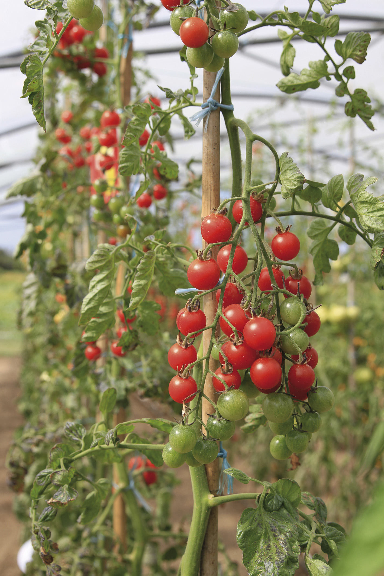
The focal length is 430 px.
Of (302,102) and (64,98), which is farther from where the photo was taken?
(302,102)

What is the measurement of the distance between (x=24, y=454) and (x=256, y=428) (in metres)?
0.80

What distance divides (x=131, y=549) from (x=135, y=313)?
78 cm

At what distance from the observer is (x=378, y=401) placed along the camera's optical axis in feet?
6.95

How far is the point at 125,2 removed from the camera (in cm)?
114

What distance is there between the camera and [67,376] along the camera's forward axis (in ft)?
4.70

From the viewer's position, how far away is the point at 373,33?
115 inches

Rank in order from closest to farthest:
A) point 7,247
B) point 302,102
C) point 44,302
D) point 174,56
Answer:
point 44,302 → point 174,56 → point 302,102 → point 7,247

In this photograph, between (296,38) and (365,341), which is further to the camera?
(365,341)

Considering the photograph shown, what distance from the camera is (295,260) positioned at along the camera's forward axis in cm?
301

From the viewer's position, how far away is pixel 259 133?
4.91 meters

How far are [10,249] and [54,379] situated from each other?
9.11 metres

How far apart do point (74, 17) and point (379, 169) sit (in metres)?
2.69

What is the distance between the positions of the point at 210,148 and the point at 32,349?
213 centimetres

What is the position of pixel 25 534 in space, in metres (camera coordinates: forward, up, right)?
(1.59, -0.92, -0.62)

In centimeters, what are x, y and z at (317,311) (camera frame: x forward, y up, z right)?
(254, -14, 75)

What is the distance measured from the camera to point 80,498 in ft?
4.70

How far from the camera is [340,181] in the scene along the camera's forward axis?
0.55m

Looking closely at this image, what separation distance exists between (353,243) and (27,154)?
5145 millimetres

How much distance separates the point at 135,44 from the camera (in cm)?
337

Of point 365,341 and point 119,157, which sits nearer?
point 119,157

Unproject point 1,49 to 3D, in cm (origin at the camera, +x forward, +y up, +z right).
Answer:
(313, 175, -140)

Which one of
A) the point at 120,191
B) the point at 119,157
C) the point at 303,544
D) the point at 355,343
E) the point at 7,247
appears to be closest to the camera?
the point at 303,544
